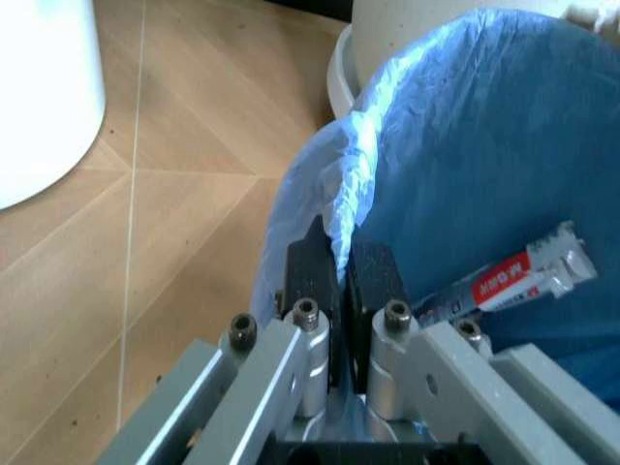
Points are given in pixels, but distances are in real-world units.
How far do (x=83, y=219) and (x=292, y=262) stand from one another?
44.5 cm

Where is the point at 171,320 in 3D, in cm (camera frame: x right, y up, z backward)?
(-18.0, -8.5, -41.2)

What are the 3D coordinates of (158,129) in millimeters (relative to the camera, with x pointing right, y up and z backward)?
(-254, 133, -530)

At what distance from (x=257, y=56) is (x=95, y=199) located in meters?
0.413

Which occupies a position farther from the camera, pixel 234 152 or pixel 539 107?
pixel 234 152

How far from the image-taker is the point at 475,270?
21.6 cm

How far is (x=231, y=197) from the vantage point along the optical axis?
0.523 metres

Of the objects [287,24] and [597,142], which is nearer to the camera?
[597,142]

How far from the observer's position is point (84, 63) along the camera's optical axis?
0.409 meters

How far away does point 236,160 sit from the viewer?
1.839ft

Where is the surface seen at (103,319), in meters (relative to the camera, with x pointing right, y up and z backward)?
(-0.253, -0.079, -0.384)

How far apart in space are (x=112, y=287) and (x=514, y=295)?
0.437 meters

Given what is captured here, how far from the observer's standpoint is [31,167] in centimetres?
39.1

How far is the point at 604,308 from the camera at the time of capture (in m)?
0.193

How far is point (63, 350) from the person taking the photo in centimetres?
35.7

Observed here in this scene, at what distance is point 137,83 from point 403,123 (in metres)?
0.556

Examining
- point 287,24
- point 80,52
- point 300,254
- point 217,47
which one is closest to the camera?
point 300,254

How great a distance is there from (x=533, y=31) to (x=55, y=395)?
0.469 metres

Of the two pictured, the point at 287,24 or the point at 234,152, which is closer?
the point at 234,152

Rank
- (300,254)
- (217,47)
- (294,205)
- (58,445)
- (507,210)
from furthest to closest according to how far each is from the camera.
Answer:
(217,47), (58,445), (507,210), (294,205), (300,254)

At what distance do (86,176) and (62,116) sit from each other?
0.246 feet

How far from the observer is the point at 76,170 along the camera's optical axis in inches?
17.72

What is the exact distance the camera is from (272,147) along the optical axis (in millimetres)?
602
